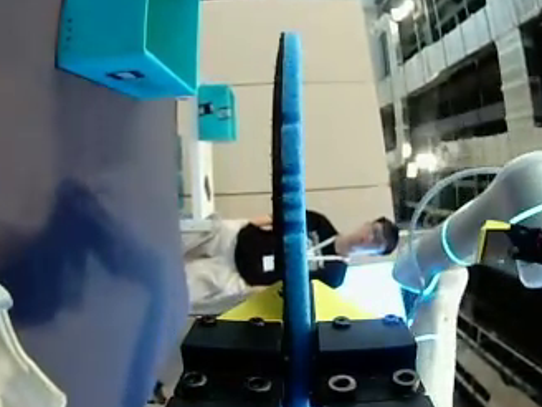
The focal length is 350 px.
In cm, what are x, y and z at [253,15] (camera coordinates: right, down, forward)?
(-16.4, -149.2, 251.7)

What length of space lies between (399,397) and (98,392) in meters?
0.557

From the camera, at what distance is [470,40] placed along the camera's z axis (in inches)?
175.66

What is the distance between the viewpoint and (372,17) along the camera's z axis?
6.829 m

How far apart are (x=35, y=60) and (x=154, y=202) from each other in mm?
546

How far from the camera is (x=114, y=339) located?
555mm

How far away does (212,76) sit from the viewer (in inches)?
97.78

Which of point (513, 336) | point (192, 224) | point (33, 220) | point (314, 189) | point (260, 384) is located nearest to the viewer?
point (260, 384)

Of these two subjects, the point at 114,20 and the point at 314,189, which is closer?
the point at 114,20

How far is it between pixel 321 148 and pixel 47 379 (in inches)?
91.23

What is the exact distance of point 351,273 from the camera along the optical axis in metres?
2.173

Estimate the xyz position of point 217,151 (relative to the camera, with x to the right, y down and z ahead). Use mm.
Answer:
(-379, -358, 2415)

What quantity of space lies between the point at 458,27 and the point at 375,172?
4248 mm

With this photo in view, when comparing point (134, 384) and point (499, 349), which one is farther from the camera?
point (499, 349)

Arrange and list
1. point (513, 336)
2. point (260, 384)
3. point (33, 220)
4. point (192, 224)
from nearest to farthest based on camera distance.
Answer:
point (260, 384) < point (33, 220) < point (192, 224) < point (513, 336)

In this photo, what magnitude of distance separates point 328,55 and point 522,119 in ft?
10.418

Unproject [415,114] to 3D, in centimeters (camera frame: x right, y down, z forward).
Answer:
(292.7, -174.0, 648.2)

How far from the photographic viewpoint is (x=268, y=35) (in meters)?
2.502

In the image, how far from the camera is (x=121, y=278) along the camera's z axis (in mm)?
623

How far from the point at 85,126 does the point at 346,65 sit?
234.4 centimetres

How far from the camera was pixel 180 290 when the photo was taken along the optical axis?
3.453ft

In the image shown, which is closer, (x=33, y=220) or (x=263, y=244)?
(x=33, y=220)

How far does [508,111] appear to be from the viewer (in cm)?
394.5
